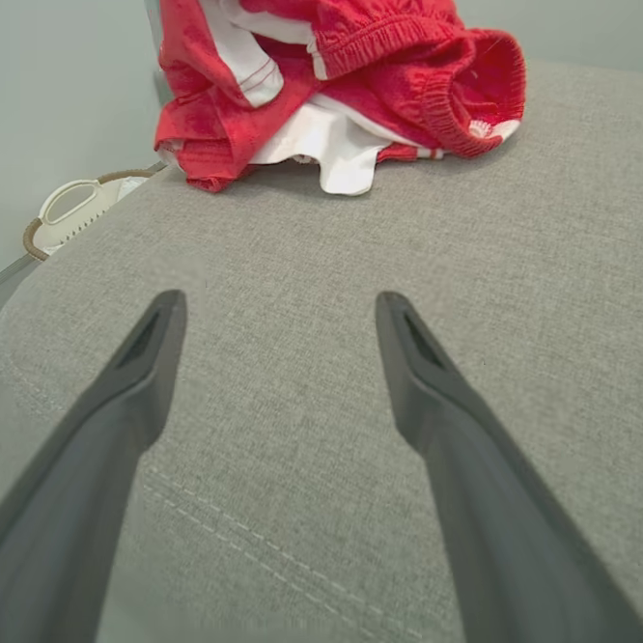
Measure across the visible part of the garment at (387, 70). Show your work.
True size ≈ 22.2 cm
Edges: (163, 70), (523, 70)
Apparent size = 523 - 163 = 360 px
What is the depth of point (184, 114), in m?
0.295
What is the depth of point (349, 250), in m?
0.246
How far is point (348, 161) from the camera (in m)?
0.281
